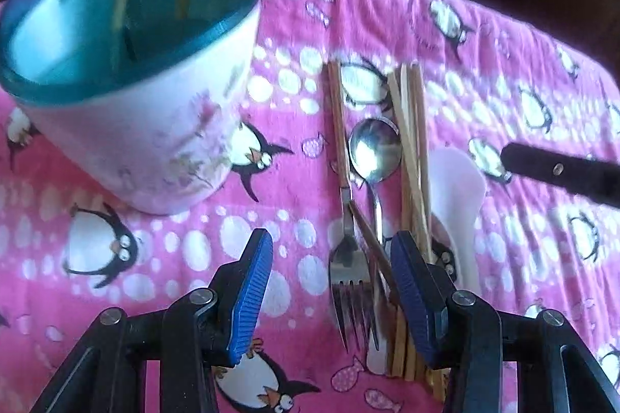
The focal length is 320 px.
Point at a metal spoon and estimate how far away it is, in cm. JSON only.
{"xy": [376, 147], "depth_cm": 20.8}
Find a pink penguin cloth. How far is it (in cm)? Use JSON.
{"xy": [513, 76], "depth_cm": 27.9}
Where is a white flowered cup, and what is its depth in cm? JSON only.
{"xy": [131, 71], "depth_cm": 7.1}
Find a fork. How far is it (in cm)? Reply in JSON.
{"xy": [350, 275], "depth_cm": 16.7}
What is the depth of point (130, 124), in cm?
8.3
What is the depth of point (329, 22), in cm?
24.4
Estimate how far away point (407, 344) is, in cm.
15.0
